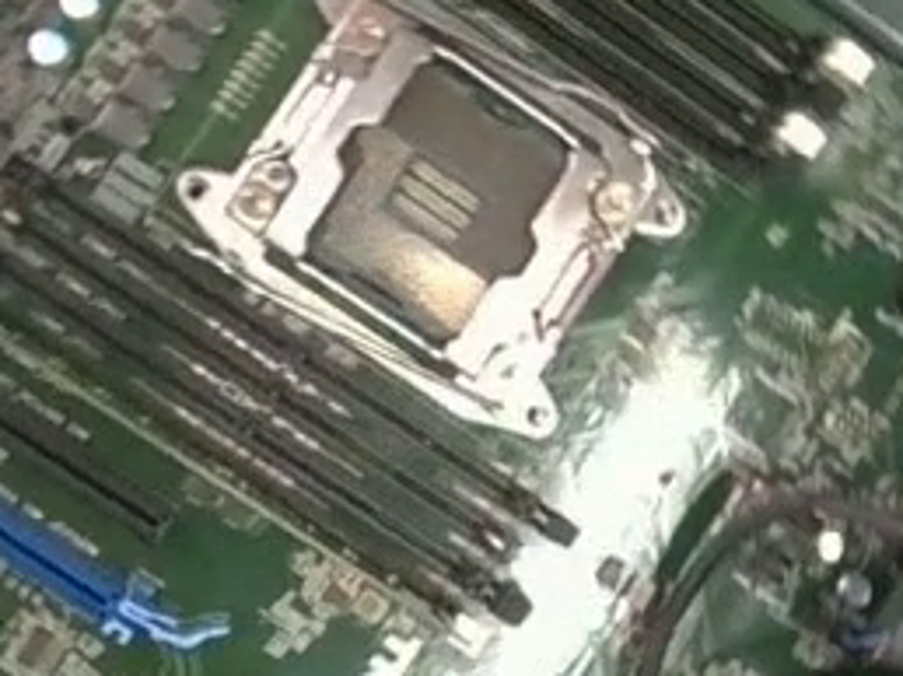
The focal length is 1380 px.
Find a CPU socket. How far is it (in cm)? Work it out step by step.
Position in the image: (442, 194)
Edge pixels: (284, 102), (590, 293)
Size in pixels = √((590 - 284)² + (293 - 102)²) = 361 px
Real size ≈ 8.3 cm
Distance from the camera = focal length · real size / size in pixels = 1380 · 8.3 / 361 = 31.7 cm
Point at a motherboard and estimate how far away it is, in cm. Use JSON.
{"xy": [271, 218], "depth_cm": 31.2}
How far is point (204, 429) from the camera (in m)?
0.315
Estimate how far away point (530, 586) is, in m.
0.318
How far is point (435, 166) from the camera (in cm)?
31.8
